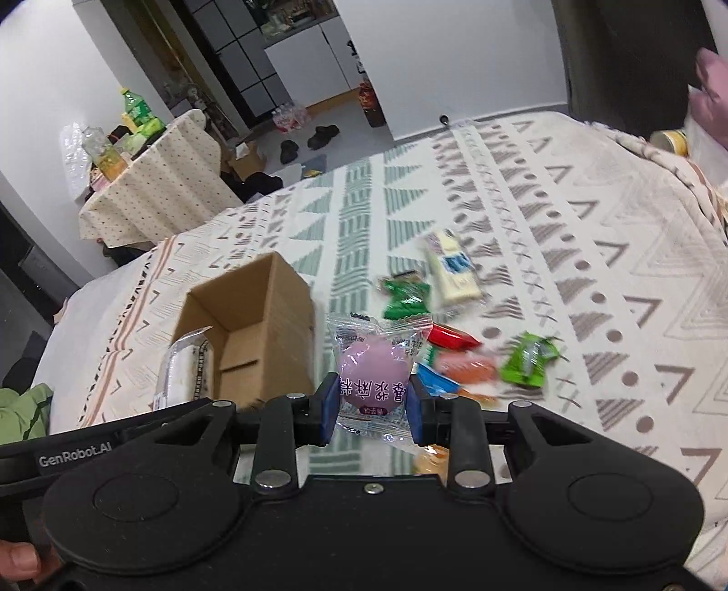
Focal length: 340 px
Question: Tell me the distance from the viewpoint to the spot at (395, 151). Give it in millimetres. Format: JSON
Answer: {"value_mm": 628}

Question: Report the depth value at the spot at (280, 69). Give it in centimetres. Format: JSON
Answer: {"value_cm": 217.1}

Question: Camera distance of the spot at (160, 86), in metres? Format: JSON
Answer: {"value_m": 2.178}

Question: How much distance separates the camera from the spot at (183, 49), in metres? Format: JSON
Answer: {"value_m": 2.203}

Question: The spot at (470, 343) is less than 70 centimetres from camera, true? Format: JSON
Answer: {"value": true}

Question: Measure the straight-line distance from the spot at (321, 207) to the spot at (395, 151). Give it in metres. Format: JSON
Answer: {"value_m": 0.186}

